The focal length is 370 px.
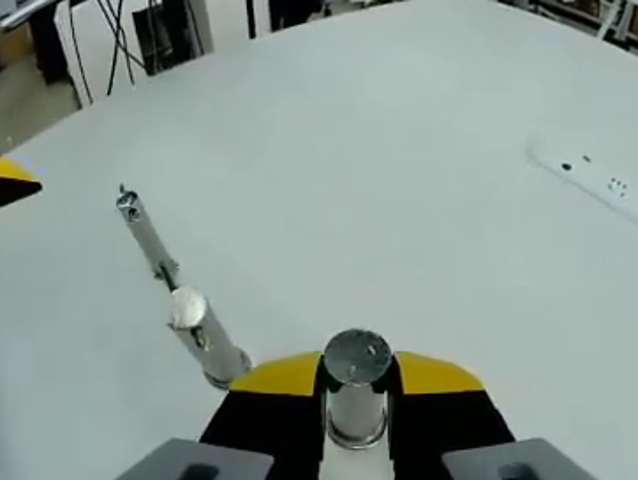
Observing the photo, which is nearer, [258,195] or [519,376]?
[519,376]

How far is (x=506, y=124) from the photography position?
0.34 metres

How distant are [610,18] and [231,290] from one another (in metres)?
3.13

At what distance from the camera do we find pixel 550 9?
2.92m

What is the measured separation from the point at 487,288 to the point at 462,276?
1.8 centimetres

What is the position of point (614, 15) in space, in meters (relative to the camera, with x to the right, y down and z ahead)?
(2.202, -1.580, 1.715)

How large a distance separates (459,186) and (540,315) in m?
0.12

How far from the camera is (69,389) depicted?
17.8cm

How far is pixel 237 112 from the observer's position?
0.37 m

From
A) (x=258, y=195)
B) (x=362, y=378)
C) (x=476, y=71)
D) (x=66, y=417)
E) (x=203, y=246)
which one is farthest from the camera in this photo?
(x=476, y=71)

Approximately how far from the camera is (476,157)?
0.30 metres

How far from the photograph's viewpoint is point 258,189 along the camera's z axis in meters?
0.29

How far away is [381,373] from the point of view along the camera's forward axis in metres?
0.10

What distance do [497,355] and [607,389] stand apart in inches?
3.06

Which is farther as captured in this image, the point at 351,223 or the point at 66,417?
the point at 351,223

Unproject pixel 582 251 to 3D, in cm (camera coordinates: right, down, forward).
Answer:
(19.3, 1.5, 22.5)

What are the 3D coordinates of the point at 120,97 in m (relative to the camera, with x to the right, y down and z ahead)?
(-0.273, -0.182, 0.427)

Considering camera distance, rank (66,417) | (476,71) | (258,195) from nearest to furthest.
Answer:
(66,417) < (258,195) < (476,71)

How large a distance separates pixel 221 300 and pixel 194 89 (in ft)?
1.03

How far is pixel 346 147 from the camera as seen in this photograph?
319mm

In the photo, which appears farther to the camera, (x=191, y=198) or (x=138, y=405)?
(x=191, y=198)

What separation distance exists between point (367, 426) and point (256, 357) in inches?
3.46

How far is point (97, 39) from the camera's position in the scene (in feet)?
4.53
